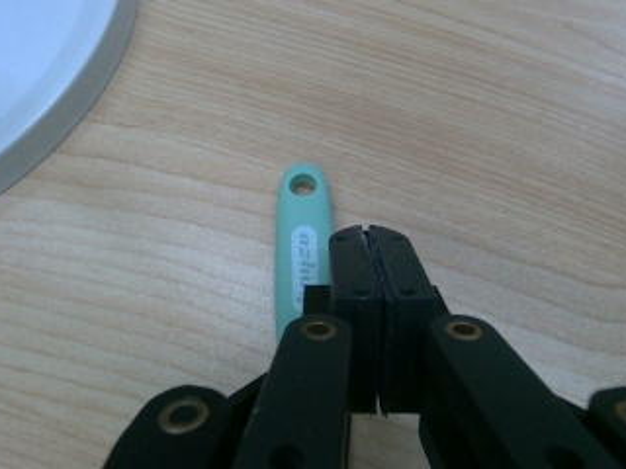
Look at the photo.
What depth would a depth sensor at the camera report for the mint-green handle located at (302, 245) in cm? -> 11.6
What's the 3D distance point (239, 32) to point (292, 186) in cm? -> 7.1
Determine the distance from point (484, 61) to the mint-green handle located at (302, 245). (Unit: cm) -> 9.7
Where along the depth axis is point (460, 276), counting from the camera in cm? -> 12.1
